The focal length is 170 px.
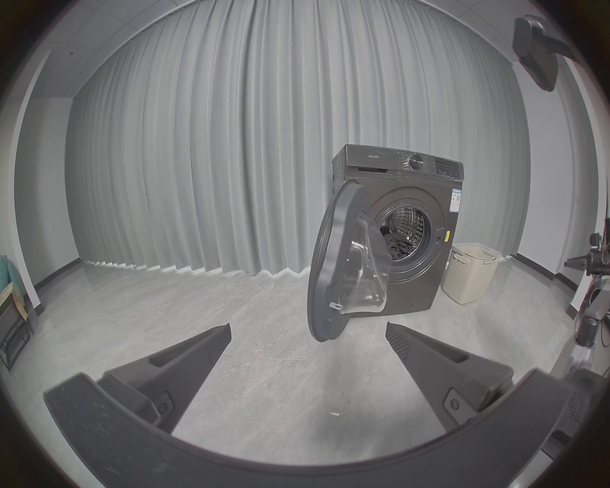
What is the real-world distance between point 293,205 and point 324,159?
374 millimetres

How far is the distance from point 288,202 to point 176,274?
4.016 feet

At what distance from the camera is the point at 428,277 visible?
2.383 feet

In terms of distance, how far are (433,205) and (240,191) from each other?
44.58 inches

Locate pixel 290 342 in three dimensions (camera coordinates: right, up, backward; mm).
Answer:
(-59, -473, -710)

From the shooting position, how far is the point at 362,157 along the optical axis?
557 millimetres

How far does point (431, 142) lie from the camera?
3.081 feet

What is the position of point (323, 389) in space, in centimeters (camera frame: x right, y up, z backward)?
(7.7, -54.9, -48.8)

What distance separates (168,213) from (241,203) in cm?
69.3

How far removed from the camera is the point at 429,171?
0.548 m

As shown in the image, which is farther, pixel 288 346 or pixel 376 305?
pixel 288 346

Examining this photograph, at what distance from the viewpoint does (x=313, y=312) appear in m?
0.287

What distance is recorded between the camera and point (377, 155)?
21.74 inches

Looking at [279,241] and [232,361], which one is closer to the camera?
[232,361]

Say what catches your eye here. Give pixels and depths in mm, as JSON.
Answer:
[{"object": "open door", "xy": [339, 267], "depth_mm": 305}]

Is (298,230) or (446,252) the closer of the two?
(446,252)

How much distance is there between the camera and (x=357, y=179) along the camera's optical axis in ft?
1.938

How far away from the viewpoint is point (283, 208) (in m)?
1.171
